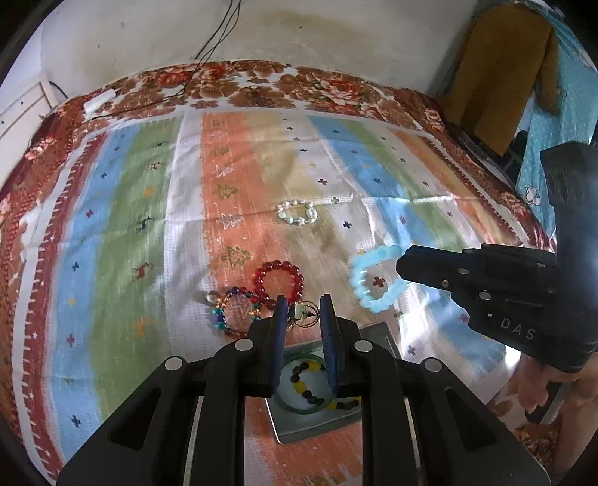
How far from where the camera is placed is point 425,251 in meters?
0.141

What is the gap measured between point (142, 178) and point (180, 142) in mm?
134

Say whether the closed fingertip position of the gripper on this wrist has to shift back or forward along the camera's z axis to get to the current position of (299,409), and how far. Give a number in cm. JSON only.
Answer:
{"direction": "forward", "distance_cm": 7.9}

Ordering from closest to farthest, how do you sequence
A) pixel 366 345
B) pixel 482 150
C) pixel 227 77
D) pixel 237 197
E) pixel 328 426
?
1. pixel 366 345
2. pixel 328 426
3. pixel 237 197
4. pixel 227 77
5. pixel 482 150

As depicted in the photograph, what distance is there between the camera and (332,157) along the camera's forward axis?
509 millimetres

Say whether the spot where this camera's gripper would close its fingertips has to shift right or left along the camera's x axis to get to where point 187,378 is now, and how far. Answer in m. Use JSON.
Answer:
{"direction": "left", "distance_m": 0.039}

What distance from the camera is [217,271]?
11.41 inches

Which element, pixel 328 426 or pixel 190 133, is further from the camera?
pixel 190 133

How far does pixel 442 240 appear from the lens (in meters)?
0.435

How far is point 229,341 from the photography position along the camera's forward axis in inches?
9.49

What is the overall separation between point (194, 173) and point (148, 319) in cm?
28.3

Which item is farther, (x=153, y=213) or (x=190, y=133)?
(x=190, y=133)

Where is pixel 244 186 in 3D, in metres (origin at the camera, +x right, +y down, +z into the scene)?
(-0.104, -0.109, 0.394)

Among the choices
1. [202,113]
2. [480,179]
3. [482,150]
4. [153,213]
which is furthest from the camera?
[482,150]

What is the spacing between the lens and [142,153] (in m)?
0.391

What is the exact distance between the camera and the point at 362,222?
400mm

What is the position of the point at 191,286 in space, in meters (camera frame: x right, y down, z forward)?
(-0.142, 0.051, 0.267)

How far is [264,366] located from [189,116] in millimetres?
669

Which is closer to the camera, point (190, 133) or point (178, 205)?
point (178, 205)

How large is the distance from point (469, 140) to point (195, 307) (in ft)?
4.404

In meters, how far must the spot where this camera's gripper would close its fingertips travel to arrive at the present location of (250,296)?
0.166

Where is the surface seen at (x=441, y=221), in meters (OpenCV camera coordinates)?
(0.328, -0.060, 0.473)

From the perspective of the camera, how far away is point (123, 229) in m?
0.283

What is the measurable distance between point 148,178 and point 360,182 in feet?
1.424

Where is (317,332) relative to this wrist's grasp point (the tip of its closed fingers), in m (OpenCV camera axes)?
(0.018, 0.072, 0.142)

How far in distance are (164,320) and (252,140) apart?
42.9 centimetres

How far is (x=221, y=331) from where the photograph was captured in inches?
9.66
